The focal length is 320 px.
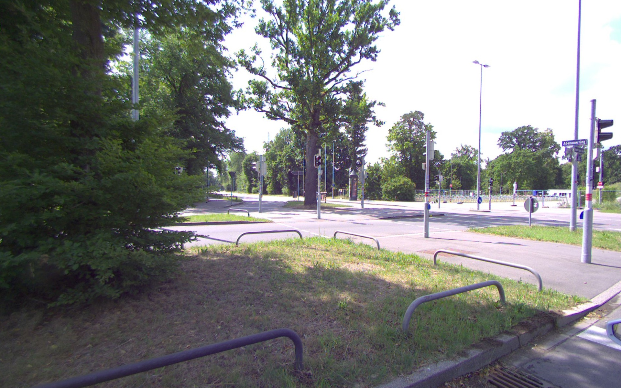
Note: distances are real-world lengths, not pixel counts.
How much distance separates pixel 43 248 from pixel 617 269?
30.9 feet

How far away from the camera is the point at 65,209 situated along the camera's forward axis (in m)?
3.28

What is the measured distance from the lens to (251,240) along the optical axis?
313 inches

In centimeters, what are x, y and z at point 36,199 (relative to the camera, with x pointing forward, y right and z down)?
(334, -291, 4)

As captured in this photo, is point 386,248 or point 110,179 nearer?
point 110,179

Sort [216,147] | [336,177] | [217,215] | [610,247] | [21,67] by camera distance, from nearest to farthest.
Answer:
[21,67] < [610,247] < [217,215] < [216,147] < [336,177]

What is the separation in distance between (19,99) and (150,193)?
70.5 inches

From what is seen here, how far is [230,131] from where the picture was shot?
3403 cm

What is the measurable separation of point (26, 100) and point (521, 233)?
13.1m

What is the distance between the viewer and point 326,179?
255 feet

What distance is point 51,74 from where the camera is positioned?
10.6 feet

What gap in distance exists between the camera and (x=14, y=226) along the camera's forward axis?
10.1 ft

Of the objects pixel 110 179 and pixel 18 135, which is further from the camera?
pixel 18 135

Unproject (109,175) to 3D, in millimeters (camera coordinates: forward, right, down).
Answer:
(3826, -2442, -245)

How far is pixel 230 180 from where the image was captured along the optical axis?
109 ft

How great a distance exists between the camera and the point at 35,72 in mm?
3319

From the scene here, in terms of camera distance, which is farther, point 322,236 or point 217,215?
point 217,215

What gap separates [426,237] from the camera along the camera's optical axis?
10114 mm

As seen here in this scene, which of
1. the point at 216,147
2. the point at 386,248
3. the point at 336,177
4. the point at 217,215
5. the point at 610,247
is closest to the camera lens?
the point at 386,248

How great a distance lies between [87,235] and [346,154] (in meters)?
72.8

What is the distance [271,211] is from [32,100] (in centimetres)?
1508

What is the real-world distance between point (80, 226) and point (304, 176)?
20959mm

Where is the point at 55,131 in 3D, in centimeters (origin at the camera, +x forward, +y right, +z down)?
(381, -308, -74)
